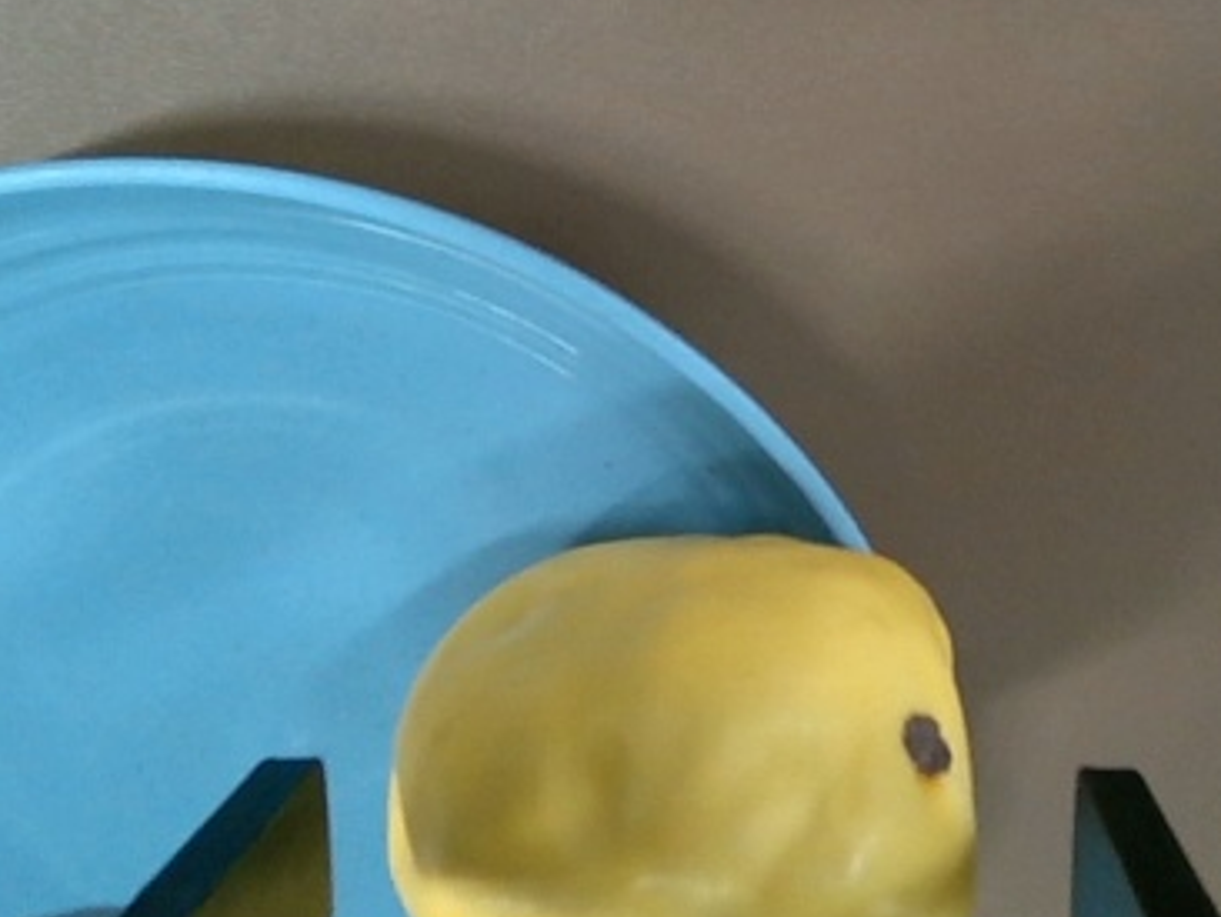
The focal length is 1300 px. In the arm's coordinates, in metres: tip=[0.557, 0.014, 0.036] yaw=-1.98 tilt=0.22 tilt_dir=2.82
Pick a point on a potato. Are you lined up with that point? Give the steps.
Potato: at (688, 798)
Going straight down, the gripper lands at: (714, 795)
Gap right in the picture ≈ -0.002 m
Gap up in the picture ≈ 0.019 m
Picture right, in the arm's axes = (cos(yaw), sin(yaw)) = (cos(-1.98), sin(-1.98)) = (-0.398, -0.917)
Picture up, in the arm's axes = (-sin(yaw), cos(yaw)) = (0.917, -0.398)
Move = gap right × picture right + gap up × picture up = -0.002 × (-0.398, -0.917) + 0.019 × (0.917, -0.398) = (0.018, -0.006) m
New position = tip + move = (0.557, 0.014) + (0.018, -0.006) = (0.575, 0.008) m
Length of the move = √(0.018² + (-0.006)²) = 0.019 m
Lined up (within 0.02 m)? 0.019 < 0.02, so yes
